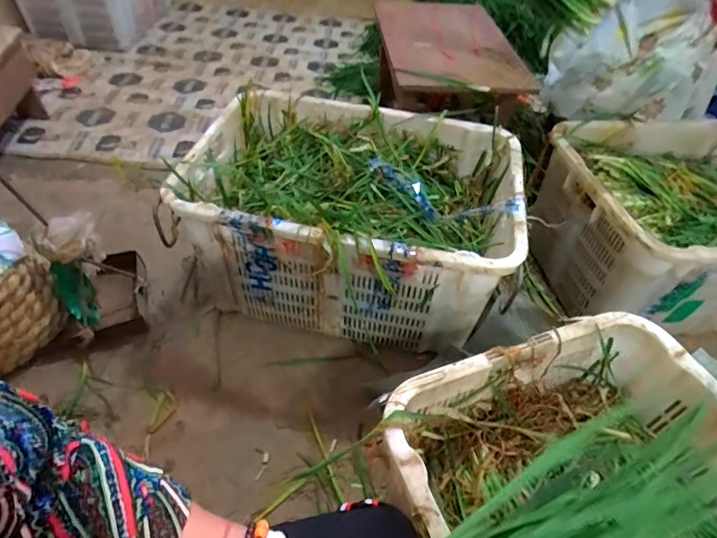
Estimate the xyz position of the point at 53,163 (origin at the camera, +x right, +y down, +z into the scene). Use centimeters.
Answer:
(-105.7, -36.5, 161.8)

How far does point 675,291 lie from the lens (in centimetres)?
100.1

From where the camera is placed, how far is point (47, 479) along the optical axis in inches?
11.53

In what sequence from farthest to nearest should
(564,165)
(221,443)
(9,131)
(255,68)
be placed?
(255,68), (9,131), (564,165), (221,443)

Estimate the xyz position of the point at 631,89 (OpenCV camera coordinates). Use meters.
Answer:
(0.725, -0.477, 1.240)

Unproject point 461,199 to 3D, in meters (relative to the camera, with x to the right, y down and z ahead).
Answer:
(0.249, -0.167, 1.127)

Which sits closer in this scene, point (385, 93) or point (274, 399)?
point (274, 399)

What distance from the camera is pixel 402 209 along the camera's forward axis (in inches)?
38.51

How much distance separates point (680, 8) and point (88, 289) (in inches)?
68.53

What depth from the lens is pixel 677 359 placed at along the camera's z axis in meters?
0.690

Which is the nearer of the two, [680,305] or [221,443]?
[221,443]

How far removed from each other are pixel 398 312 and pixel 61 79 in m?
2.054

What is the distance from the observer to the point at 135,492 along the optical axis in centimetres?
32.4

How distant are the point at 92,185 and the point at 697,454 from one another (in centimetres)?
175.1

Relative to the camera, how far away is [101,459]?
32.2 centimetres

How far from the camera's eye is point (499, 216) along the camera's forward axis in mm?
1018

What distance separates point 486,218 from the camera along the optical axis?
1.053 m

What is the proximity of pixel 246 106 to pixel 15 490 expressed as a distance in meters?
1.093

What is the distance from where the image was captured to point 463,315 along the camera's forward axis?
3.141ft

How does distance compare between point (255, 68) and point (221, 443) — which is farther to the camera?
point (255, 68)

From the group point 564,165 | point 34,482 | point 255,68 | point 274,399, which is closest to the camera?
point 34,482

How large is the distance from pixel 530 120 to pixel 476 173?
49.7cm

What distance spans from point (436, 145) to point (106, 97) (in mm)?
1673
